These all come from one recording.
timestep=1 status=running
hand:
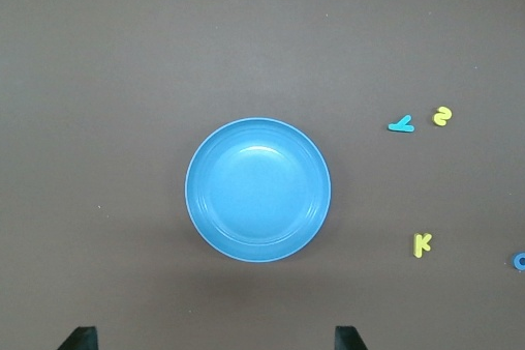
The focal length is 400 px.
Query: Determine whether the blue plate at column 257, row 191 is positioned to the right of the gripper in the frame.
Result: Yes.
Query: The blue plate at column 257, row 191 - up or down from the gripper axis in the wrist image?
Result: Up.
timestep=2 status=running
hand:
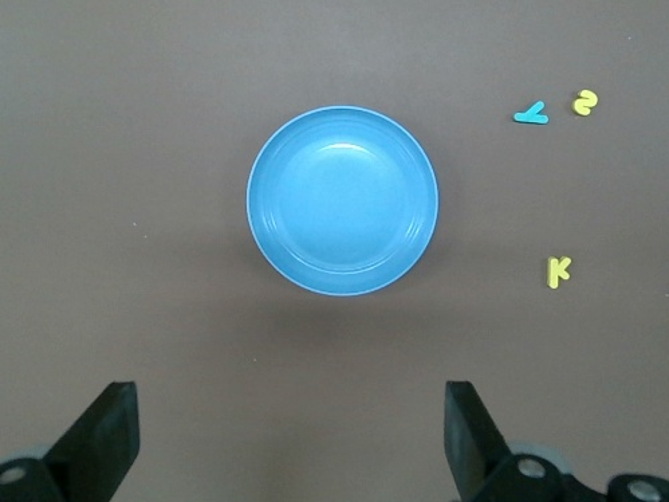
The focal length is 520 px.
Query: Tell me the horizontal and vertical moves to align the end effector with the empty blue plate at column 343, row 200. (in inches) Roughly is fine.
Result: 1 inch to the right, then 1 inch up.
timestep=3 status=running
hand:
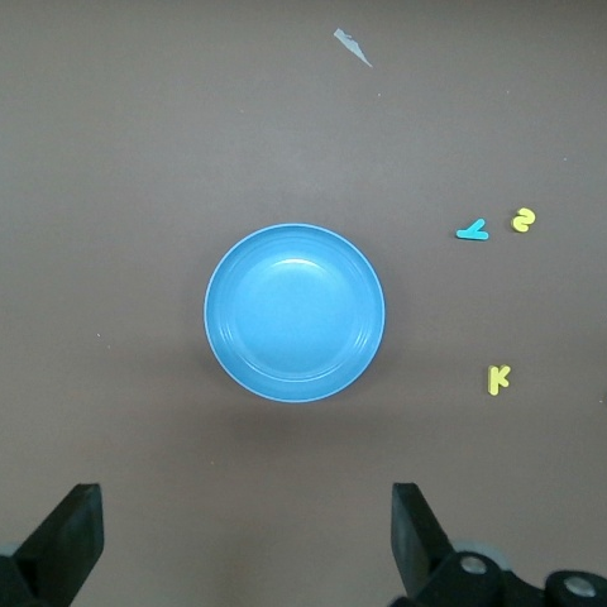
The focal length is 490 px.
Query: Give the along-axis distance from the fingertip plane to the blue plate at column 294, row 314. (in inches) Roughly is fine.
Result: 15 inches.
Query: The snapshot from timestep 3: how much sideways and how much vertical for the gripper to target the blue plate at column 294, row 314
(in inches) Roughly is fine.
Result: 1 inch to the right, then 1 inch up.
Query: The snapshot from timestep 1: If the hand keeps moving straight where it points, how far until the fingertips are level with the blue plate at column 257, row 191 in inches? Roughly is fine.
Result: 16 inches.
